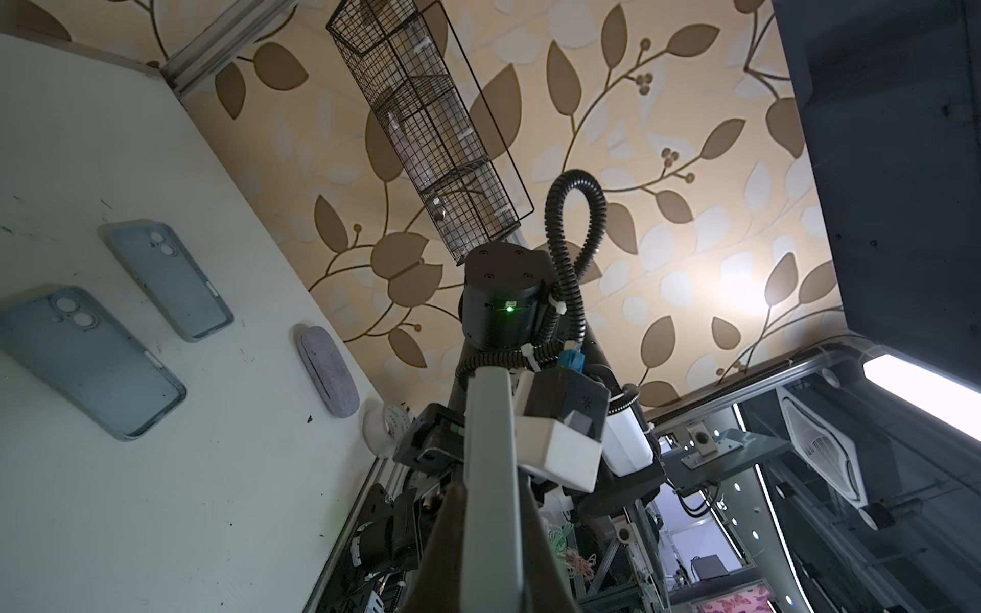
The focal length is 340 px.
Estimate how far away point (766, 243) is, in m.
0.658
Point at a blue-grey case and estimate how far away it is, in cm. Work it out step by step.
Location: (148, 248)
Edge pixels: (144, 291), (191, 256)
Span in pixels = √((191 - 144)² + (291 - 256)²) = 59 px
Actual span ≈ 7.3 cm
Distance = focal length × actual span / span in pixels = 340 × 7.3 / 59 = 42.1 cm
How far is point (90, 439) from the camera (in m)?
0.315
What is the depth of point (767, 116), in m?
0.596
